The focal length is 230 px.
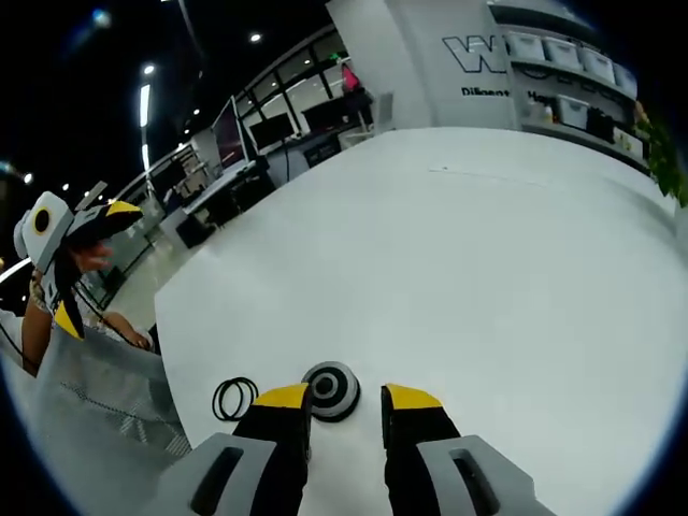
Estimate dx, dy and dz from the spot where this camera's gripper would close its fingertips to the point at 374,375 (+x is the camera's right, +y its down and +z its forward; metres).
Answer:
(0.017, 0.014, 0.031)

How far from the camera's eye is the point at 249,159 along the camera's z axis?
58.0 centimetres

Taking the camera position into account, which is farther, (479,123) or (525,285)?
(479,123)

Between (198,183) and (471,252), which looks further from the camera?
(198,183)

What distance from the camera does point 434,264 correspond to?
8.65 inches

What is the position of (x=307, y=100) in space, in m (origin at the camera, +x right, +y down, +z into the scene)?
(-0.669, -2.972, 3.052)

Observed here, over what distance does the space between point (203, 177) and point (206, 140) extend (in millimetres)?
1516

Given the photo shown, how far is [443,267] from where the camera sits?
21.4 centimetres

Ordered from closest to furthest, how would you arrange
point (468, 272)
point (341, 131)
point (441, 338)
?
point (441, 338) → point (468, 272) → point (341, 131)

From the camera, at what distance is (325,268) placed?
271 millimetres

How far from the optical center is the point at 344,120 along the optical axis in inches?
85.07

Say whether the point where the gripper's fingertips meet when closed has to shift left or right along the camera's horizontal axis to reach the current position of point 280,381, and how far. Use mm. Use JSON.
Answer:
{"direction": "left", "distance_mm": 61}

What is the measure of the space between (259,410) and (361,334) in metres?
0.121

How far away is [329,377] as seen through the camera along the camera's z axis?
143mm

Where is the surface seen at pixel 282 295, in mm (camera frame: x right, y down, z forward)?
(-76, 26, 259)

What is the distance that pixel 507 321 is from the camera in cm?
14.6

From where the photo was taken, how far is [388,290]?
0.215 meters

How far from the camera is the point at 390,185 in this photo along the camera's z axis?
0.402 meters

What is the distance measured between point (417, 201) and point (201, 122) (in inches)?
222.96

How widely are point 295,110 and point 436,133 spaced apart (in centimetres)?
381.1

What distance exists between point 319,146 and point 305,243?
200.3cm

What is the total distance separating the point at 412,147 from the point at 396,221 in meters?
0.438

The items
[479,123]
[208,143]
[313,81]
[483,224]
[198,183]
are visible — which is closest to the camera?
[483,224]

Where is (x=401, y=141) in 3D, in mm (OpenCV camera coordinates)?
(196, -473, 703)

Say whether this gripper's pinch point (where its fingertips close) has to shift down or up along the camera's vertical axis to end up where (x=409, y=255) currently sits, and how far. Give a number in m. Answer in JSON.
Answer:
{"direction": "up", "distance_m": 0.081}

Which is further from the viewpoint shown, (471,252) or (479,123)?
(479,123)

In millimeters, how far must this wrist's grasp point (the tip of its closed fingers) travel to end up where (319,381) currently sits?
32
